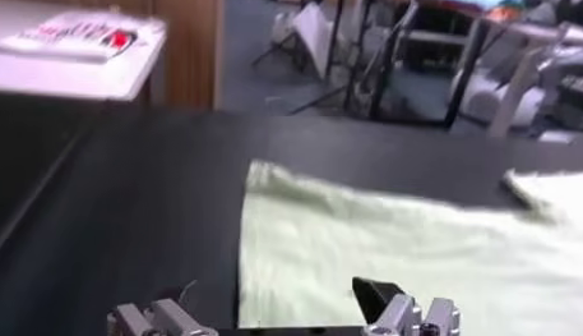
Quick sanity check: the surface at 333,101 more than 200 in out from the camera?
No
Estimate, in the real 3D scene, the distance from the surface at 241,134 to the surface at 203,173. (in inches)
4.3 in
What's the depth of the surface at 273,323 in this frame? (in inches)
11.9 in
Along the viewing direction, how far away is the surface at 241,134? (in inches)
22.0 in
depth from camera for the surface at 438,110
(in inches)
119.4 in
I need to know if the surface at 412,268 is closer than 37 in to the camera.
Yes
